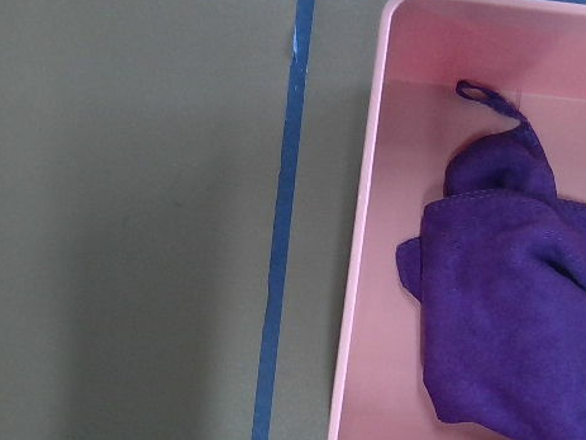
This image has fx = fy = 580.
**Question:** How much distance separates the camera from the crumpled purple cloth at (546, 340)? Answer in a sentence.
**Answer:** The camera is separated from the crumpled purple cloth at (546, 340) by 12.1 inches.

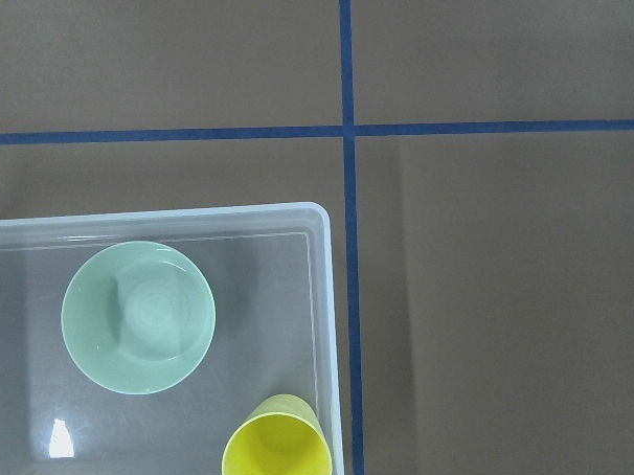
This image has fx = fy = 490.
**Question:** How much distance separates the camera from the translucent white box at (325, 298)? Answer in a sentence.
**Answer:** The camera is separated from the translucent white box at (325, 298) by 13.3 inches.

